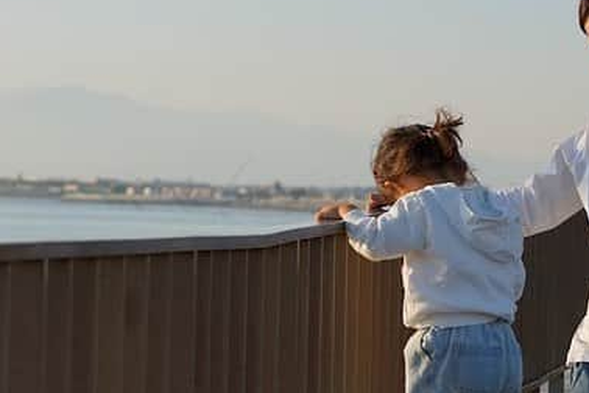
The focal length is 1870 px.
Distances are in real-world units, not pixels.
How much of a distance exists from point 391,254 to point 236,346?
2.38 ft

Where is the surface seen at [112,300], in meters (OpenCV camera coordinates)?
(-0.43, 0.24, 4.46)

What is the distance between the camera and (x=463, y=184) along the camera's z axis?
595cm

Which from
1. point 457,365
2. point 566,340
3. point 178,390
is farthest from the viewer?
point 566,340

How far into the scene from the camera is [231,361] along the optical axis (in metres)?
5.32

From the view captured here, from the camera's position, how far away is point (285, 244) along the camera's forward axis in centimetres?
576

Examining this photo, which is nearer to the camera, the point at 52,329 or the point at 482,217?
the point at 52,329

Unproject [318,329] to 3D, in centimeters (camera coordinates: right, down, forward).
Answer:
(8, 43, 610)

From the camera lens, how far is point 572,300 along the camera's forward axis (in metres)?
10.5

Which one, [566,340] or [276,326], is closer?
[276,326]

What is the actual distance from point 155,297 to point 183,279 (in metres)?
0.21

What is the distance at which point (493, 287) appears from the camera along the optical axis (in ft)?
19.3

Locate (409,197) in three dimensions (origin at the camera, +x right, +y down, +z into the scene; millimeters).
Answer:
(356, 3, 5815)

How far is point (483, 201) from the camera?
5772 millimetres

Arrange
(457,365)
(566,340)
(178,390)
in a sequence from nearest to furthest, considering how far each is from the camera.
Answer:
(178,390)
(457,365)
(566,340)

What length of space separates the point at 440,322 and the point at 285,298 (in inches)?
20.0

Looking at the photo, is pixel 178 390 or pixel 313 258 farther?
pixel 313 258

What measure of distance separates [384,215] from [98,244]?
1639mm

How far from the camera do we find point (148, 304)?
4.68m

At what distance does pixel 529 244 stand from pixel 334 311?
2994 mm

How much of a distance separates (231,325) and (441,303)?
2.74 feet

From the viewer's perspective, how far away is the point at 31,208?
2851 inches

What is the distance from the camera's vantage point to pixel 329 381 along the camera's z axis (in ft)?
20.5
